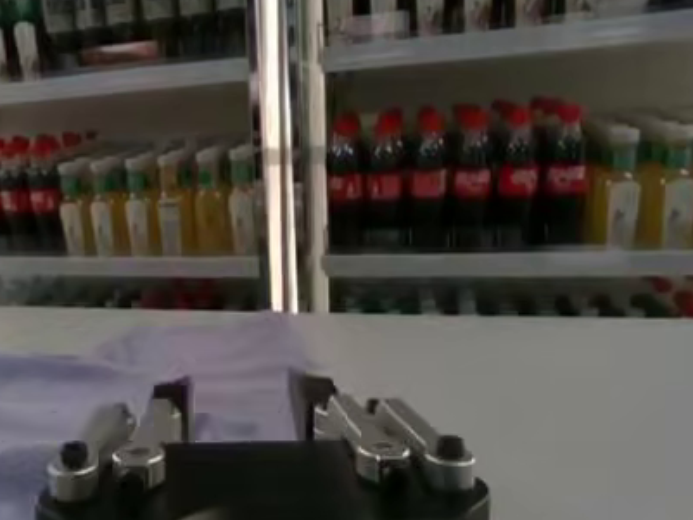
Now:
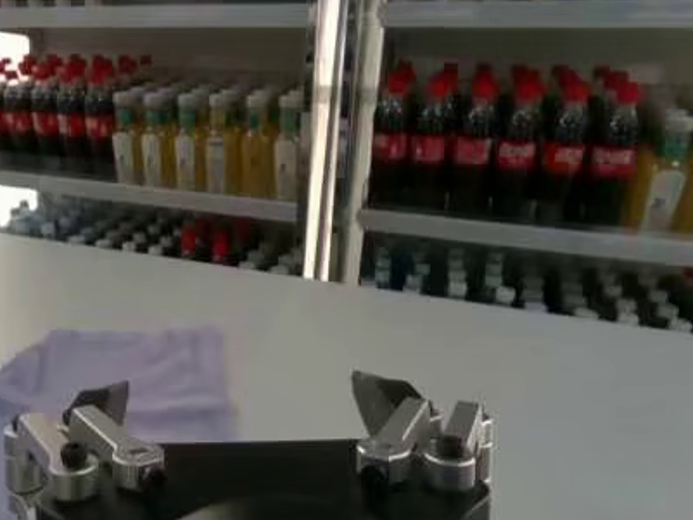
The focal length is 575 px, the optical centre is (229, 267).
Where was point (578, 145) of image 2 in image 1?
[531, 167]
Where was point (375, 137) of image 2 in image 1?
[330, 182]
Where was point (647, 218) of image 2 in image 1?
[610, 232]
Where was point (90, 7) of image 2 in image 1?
[29, 82]
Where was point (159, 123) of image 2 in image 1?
[108, 190]
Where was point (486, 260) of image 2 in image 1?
[458, 297]
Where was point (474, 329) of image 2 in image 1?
[471, 342]
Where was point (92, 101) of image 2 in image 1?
[36, 174]
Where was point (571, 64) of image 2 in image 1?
[507, 98]
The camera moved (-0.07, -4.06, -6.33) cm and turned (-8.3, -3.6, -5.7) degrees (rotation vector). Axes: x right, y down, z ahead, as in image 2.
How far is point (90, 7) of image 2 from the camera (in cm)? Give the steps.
In image 1: (29, 82)
Lens distortion: small
With the camera's turn undone = (29, 82) rotated by (8.3, 3.6, 5.7) degrees = (82, -29)
Parallax in y = -29 − 7 = -36 px
Pixels from centre = -29 − 267 = -296 px
Depth = (focal length × move down − pixels from centre × move ahead) / parallax = (575 × (-4.06) − (-296) × (-6.33)) / (-36) = (-2334.5 − 1873.68) / (-36) = -4208.18 / (-36) = 116.9 cm
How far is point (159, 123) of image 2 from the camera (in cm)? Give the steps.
In image 1: (108, 190)
Lens distortion: small
With the camera's turn undone = (108, 190) rotated by (8.3, 3.6, 5.7) degrees = (155, 94)
Parallax in y = 94 − 123 = -29 px
Pixels from centre = 94 − 267 = -173 px
Depth = (focal length × move down − pixels from centre × move ahead) / parallax = (575 × (-4.06) − (-173) × (-6.33)) / (-29) = (-2334.5 − 1095.09) / (-29) = -3429.59 / (-29) = 118.3 cm
